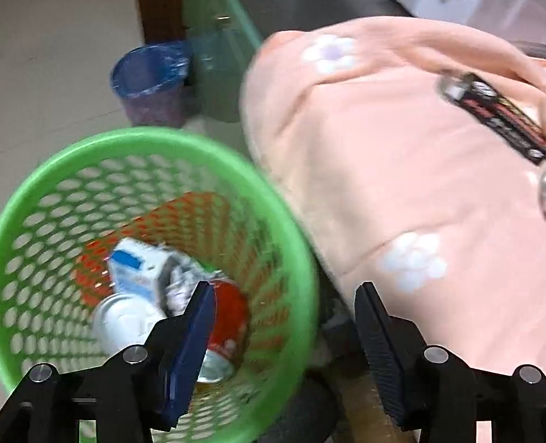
the red can at 228,321 depth (from camera):
34.6 centimetres
estimated depth of the blue-and-white carton at 136,272:
34.6 centimetres
estimated depth of the black wrapper at 494,115:
25.1 centimetres
the white tin lid at 119,327 camera distance:
36.6 centimetres
